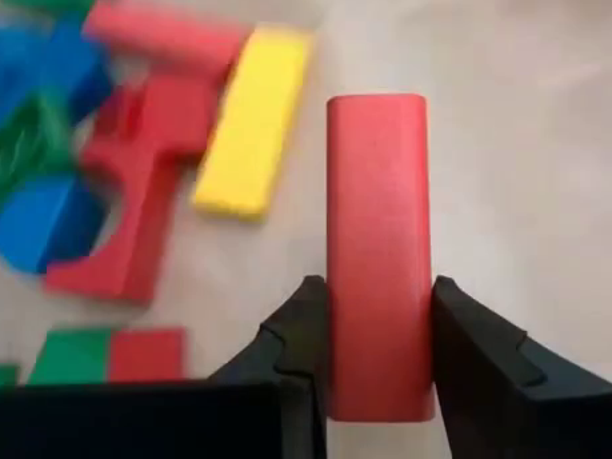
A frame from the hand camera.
- Determine whether the red bar block seen at (379, 240) is down or up from the green block seen at (27, 152) in the image.
= down
- In the photo, does the green block seen at (27, 152) lie right or left of the red bar block seen at (379, 240)?
= left
- Is the width of the red bar block seen at (379, 240) shorter than 1 cm? True or false?
= false
- quick depth q: does the green block seen at (27, 152) need to go farther from the cam or closer to the cam to get to the red bar block seen at (379, 240)?
= closer
